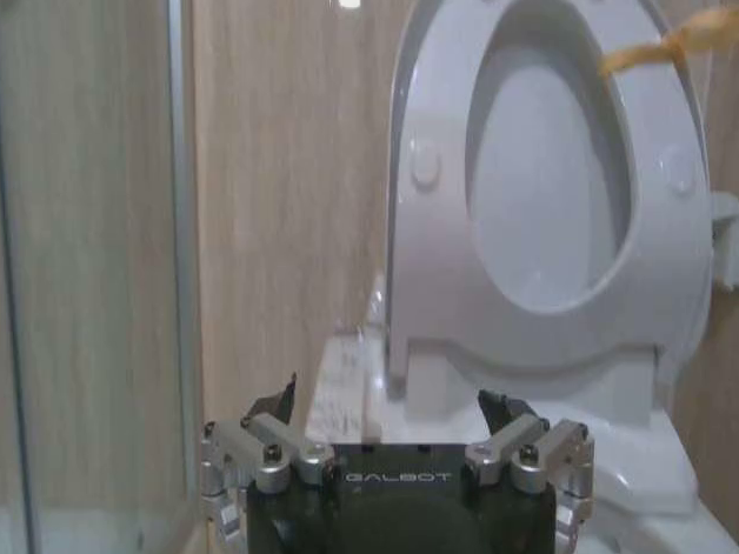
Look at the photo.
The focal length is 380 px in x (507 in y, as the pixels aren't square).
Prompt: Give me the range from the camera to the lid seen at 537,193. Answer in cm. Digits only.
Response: 51.7

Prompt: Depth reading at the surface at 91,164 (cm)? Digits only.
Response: 54.0

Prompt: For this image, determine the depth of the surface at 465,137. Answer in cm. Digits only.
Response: 45.5

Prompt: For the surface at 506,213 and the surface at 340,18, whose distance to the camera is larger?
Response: surface at 340,18

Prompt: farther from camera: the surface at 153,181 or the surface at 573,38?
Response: surface at 153,181

